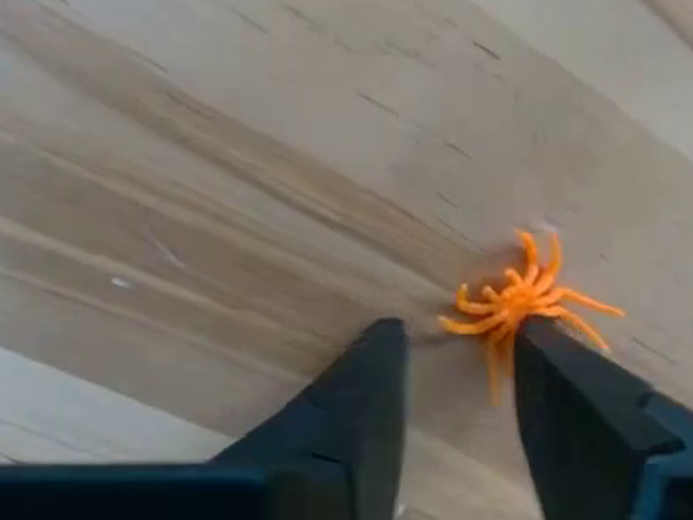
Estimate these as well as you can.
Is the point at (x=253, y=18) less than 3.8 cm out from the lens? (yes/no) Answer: No
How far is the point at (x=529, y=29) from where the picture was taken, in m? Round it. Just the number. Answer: 0.08
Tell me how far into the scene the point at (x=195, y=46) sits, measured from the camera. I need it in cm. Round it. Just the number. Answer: 8
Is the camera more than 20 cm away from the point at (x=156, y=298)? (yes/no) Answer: No
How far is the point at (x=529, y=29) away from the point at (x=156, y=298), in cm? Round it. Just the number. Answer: 7
